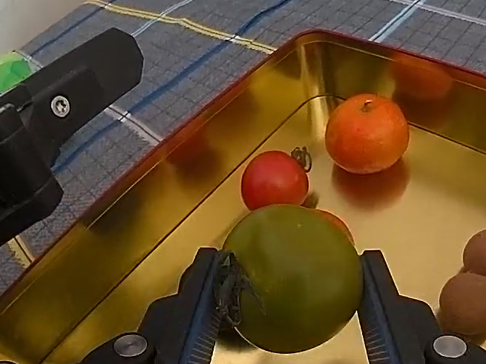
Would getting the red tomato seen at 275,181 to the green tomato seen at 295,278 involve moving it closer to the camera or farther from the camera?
Closer.
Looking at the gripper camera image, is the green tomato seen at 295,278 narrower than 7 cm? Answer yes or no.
Yes.
